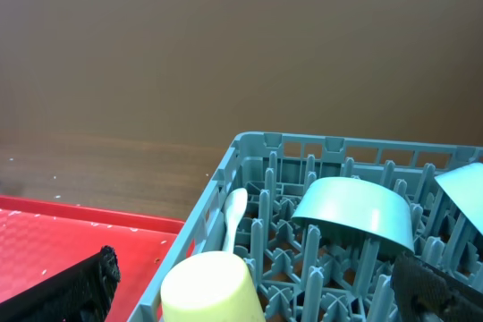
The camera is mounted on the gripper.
Q: my fingertips and the red tray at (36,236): how far apart in inches?
A: 16.0 inches.
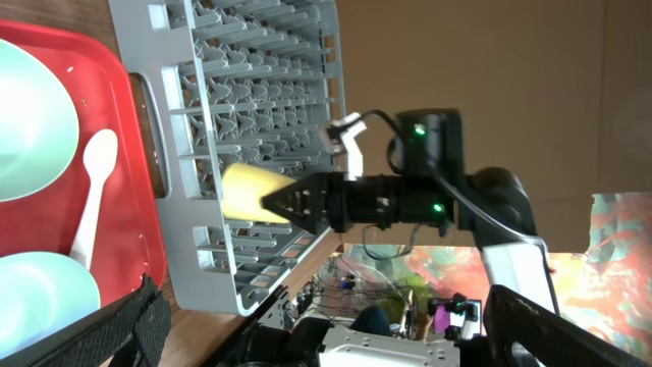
Q: my fingertips and the red tray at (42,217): how far apart in inches?
A: 13.0 inches.
